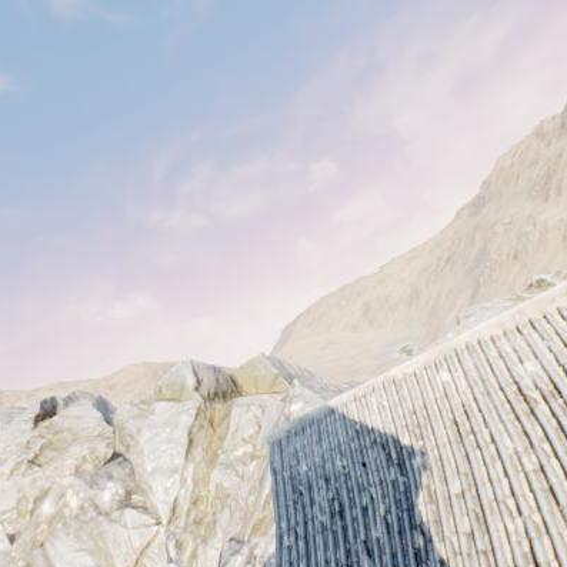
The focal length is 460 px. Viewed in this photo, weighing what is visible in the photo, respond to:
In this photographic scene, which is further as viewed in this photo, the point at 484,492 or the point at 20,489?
the point at 20,489

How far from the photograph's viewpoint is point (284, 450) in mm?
8733

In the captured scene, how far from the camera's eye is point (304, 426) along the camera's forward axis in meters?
8.72

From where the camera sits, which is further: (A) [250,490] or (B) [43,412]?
(B) [43,412]

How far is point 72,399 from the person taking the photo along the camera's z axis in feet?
143

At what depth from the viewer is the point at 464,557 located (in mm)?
5989

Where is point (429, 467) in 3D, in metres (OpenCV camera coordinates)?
(1.96, 2.49, 6.86)

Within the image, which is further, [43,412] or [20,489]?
[43,412]

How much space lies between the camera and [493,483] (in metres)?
6.18

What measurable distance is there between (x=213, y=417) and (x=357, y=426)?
25.0m

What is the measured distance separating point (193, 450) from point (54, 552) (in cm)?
886

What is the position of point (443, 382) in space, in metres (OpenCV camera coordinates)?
(2.31, 1.40, 7.20)

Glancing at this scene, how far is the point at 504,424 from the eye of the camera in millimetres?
6369

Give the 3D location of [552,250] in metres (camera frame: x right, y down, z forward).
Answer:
(43.55, -5.93, 78.74)

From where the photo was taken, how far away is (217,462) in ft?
92.8

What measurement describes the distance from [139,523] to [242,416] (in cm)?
805

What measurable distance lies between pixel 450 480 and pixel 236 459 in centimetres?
2365

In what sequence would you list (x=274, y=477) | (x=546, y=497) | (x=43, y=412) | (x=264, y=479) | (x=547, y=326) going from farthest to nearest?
1. (x=43, y=412)
2. (x=264, y=479)
3. (x=274, y=477)
4. (x=547, y=326)
5. (x=546, y=497)

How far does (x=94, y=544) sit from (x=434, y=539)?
26080 mm

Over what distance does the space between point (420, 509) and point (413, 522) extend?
19 cm

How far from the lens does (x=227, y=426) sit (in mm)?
30288

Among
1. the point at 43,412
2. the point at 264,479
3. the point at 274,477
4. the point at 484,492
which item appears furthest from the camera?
the point at 43,412

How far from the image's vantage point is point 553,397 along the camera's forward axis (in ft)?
20.1
